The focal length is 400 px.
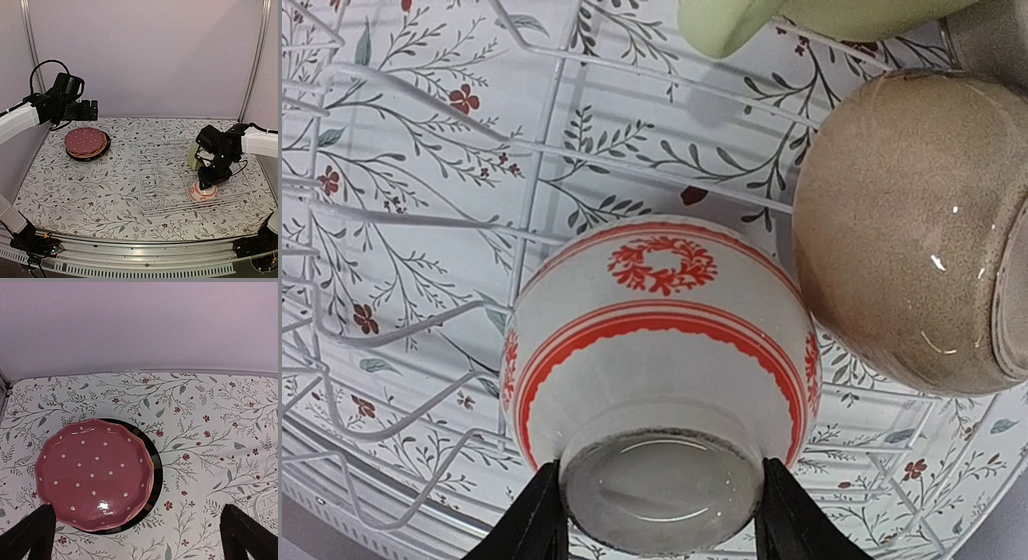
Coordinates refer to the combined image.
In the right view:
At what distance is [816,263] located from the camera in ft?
0.364

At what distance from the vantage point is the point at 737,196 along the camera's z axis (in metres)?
0.148

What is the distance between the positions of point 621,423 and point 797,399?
0.161ft

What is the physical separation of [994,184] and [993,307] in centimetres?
2.7

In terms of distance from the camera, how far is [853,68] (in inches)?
5.17

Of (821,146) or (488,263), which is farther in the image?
(488,263)

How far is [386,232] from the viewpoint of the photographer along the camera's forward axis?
0.155m

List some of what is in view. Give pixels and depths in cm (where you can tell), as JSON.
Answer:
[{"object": "white-and-red patterned bowl", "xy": [661, 338], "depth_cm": 8.9}, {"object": "tan bowl", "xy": [911, 233], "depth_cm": 7.8}, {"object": "pale green cup", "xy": [748, 21]}]

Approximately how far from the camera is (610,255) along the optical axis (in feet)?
0.343

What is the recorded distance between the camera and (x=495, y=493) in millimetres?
200

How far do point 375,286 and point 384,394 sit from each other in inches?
2.60

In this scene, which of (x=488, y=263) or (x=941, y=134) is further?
(x=488, y=263)

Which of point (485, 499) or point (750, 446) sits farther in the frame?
point (485, 499)

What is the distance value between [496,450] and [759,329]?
16.5 centimetres

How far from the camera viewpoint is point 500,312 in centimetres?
16.5

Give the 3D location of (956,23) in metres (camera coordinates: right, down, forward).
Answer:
(0.103, -0.087, 0.090)

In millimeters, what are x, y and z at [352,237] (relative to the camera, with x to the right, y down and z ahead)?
(-150, -20, 156)

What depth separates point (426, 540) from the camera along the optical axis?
0.730 feet
